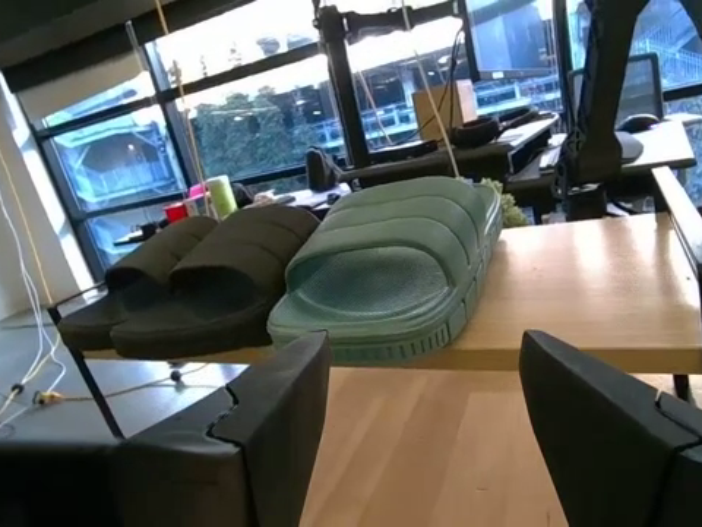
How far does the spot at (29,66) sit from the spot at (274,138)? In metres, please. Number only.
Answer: 2.13
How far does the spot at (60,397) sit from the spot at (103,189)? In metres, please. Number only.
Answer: 1.81
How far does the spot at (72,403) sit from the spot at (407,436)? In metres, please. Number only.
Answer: 3.10
